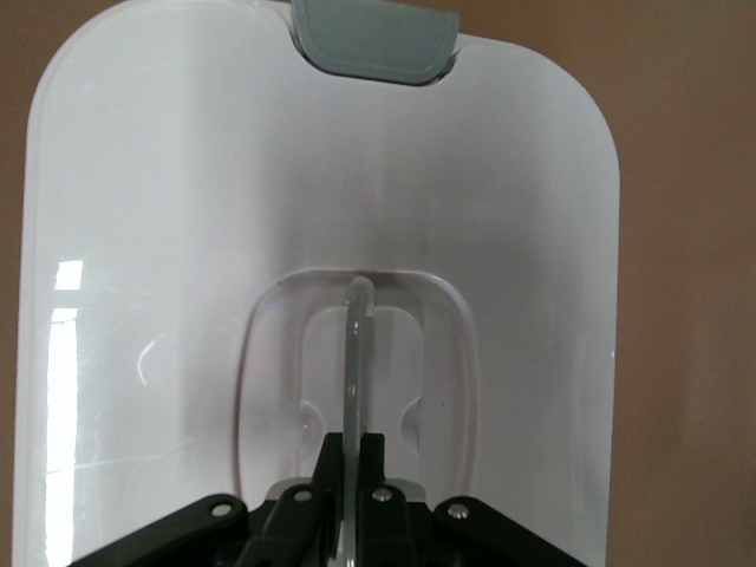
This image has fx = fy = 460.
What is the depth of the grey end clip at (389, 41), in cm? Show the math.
True size ≈ 6.7 cm
Edge pixels: (295, 28), (451, 50)
Apparent size = √((451 - 295)² + (50 - 28)²) = 158 px
Distance from the camera = focal length × true size / apparent size = 460 × 6.7 / 158 = 19.5 cm
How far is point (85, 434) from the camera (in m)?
0.164
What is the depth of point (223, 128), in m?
0.186
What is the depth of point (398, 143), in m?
0.201
